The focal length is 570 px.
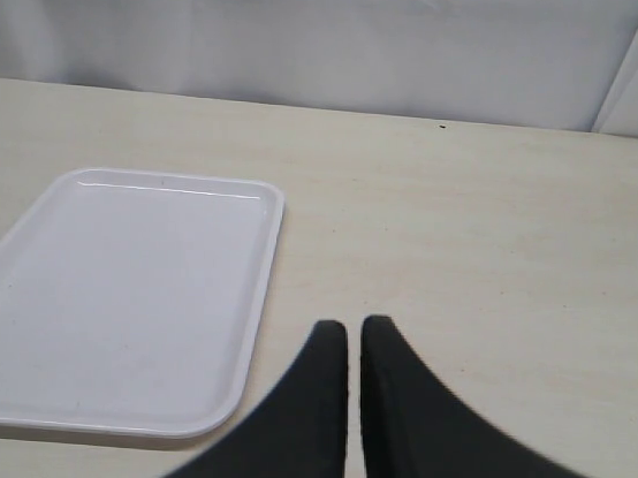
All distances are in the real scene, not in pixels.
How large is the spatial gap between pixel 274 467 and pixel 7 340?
36.8cm

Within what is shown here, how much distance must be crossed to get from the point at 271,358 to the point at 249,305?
5.2 cm

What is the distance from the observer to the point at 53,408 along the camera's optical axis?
13.20 inches

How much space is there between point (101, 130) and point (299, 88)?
234mm

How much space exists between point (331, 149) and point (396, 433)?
56.0 centimetres

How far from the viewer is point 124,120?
2.116 feet

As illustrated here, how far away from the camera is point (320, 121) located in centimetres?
67.5

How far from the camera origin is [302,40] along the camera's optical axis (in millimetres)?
660

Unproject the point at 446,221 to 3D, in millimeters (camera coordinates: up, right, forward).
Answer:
(16, 116, 513)

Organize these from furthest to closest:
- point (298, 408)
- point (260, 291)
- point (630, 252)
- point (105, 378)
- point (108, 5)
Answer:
point (108, 5), point (630, 252), point (260, 291), point (105, 378), point (298, 408)

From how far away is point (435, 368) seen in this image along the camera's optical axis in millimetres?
374

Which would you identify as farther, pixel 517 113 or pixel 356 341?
pixel 517 113

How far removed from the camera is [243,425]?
0.07m

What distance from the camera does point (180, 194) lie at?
0.52 meters

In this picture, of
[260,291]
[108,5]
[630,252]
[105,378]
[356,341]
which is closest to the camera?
[356,341]

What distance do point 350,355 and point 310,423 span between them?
35mm

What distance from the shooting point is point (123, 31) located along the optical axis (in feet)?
2.24

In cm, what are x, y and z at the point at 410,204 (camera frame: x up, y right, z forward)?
(3.3, 8.7, 53.5)

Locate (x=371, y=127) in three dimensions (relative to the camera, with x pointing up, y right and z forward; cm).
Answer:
(13.3, 6.2, 67.1)

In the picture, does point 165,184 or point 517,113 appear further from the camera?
point 517,113

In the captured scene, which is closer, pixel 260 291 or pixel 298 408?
pixel 298 408

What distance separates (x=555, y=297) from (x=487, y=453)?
406mm

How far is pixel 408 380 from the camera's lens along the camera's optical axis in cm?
8.7
